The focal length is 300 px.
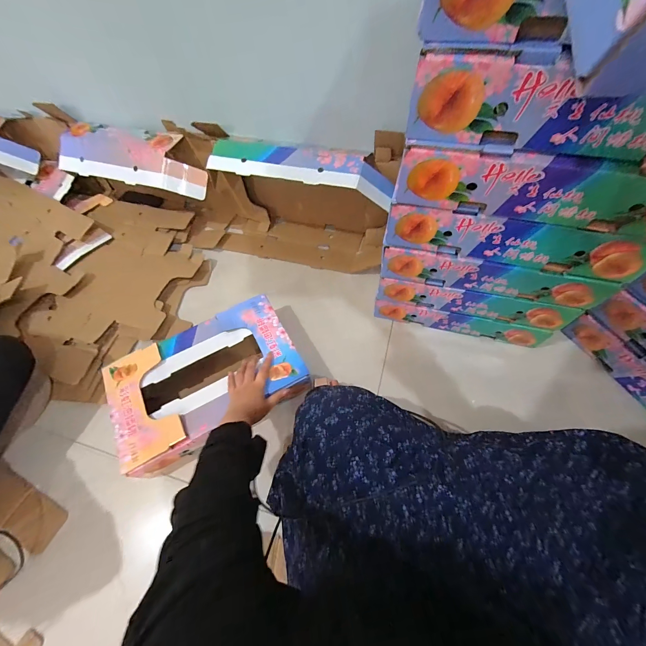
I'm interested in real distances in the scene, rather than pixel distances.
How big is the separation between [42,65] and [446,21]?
1.81 metres

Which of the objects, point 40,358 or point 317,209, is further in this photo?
point 317,209

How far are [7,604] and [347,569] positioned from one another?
650mm

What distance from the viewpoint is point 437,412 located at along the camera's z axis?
674mm

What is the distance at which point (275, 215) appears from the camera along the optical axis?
3.252 ft

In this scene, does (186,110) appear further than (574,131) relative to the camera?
Yes

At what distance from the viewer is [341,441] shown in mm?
437

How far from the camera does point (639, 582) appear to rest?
0.35 meters

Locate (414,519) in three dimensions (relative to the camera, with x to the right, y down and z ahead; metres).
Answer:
(0.124, 0.267, 0.403)

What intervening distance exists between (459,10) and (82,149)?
1.05 meters

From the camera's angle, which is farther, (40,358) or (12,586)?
(40,358)

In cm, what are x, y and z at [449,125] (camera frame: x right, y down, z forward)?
(15.2, -23.7, 35.6)

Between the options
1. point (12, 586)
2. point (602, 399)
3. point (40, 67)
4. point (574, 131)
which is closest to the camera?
point (574, 131)

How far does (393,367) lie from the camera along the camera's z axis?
2.382ft

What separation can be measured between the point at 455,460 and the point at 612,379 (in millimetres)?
540

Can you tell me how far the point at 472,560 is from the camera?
379 mm

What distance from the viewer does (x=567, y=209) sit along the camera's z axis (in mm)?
403

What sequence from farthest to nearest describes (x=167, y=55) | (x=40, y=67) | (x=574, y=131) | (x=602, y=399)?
(x=40, y=67), (x=167, y=55), (x=602, y=399), (x=574, y=131)

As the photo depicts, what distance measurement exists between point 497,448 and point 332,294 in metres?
0.53

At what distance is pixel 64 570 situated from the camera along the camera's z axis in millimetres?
572

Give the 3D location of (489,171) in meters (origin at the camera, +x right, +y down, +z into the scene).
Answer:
(0.215, -0.197, 0.385)

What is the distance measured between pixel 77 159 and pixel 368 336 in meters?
1.00

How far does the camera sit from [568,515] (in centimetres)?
38.8
